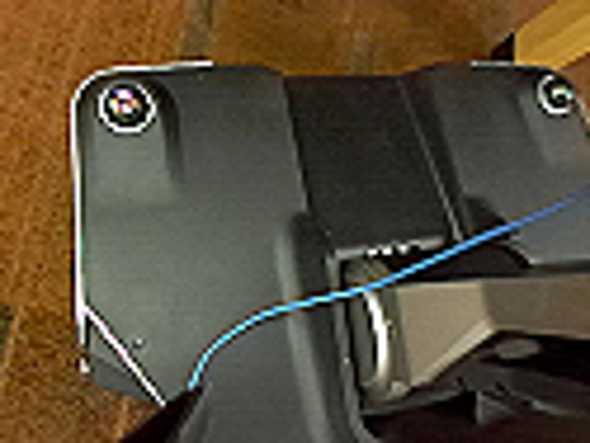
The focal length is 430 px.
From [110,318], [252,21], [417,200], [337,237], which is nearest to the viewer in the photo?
[110,318]

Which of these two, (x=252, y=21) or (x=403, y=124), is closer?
(x=403, y=124)

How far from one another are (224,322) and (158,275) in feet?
0.246

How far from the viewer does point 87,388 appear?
63.9cm

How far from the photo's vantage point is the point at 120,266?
15.07 inches

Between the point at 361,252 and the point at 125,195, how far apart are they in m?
0.244

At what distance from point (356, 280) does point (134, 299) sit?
0.679 ft

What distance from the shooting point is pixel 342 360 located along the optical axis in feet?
1.284

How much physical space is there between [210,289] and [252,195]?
0.337ft

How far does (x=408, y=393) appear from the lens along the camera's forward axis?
0.383 m

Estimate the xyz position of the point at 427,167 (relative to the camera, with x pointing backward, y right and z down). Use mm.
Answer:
(-529, 160, -66)

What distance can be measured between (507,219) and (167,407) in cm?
49.2

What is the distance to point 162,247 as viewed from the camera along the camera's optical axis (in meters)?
0.397

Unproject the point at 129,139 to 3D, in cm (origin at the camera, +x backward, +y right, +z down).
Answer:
(-41.7, -16.4, -8.2)

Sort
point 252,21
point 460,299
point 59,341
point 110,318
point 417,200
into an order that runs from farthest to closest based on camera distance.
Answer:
point 252,21
point 59,341
point 417,200
point 110,318
point 460,299

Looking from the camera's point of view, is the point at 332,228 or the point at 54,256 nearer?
the point at 332,228

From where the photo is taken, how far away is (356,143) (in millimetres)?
509

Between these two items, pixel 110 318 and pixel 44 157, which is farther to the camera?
pixel 44 157

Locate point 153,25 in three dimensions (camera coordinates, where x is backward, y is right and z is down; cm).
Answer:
(-73.3, -24.7, -34.1)

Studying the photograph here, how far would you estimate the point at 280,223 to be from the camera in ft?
1.397

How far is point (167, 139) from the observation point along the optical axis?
42.7cm

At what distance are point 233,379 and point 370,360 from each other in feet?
0.399

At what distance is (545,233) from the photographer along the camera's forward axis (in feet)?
1.719
